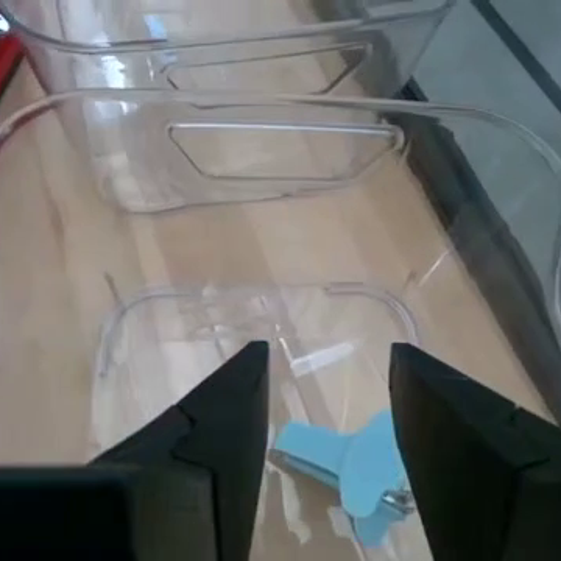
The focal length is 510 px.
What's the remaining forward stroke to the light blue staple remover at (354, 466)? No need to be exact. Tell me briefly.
Looks like 4cm.
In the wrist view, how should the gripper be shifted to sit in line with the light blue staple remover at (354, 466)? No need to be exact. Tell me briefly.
It needs 1cm right and 6cm down.
